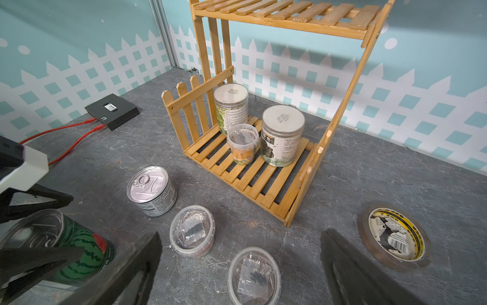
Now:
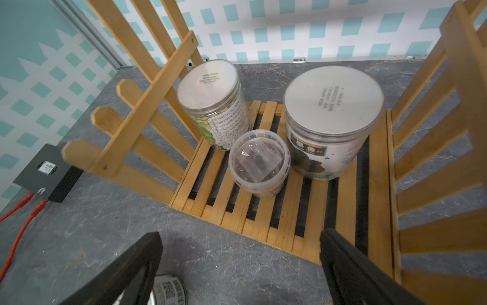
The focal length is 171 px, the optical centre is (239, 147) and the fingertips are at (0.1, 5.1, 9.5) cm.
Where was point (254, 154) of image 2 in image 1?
[241, 134]
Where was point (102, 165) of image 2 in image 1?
[171, 106]
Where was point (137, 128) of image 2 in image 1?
[190, 99]
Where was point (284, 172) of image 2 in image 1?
[252, 145]
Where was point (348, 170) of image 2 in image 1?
[288, 166]
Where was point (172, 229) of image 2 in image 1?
[180, 165]
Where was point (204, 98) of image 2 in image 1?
[227, 99]
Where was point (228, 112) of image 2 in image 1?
[236, 111]
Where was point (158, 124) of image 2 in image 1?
[198, 103]
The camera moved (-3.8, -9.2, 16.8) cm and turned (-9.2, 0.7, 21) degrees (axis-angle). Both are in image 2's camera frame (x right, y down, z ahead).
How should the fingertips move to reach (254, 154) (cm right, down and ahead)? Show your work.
In image 1: (241, 134)
Lens distortion: small
With the camera's turn undone = (241, 134) rotated by (9.2, -0.7, -21) degrees = (229, 107)
Shift in y = 107 - 154 = -47 px
Pixels from centre = 107 - 147 = -40 px
Depth = (focal length × move down - pixels from centre × move ahead) / shift = (171 × (-9.2) - (-40) × 16.8) / (-47) = (-1573.2 - (-672)) / (-47) = -901.2 / (-47) = 19.2 cm
Right of the camera = (x - centre x) × depth / focal length = (254 - 239) × 19.2 / 171 = 1.7 cm
Down from the camera = (y - centre y) × depth / focal length = (154 - 147) × 19.2 / 171 = 0.8 cm
Offset = (right, down, depth) - fingertips = (1.7, 0.8, 19.2) - (0.1, 5.1, 9.5) = (1.6, -4.3, 9.7) cm
Is that point where the fingertips would close? no
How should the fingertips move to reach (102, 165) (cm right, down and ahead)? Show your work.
In image 1: (171, 106)
Lens distortion: small, but non-square pixels can throw off triangulation
Depth ≈ 16.7 cm
Right of the camera ≈ -13.5 cm
Down from the camera ≈ 1.6 cm
Offset = (right, down, depth) - fingertips = (-13.5, 1.6, 16.7) - (0.1, 5.1, 9.5) = (-13.6, -3.5, 7.2) cm
Is that point where the fingertips would close? no
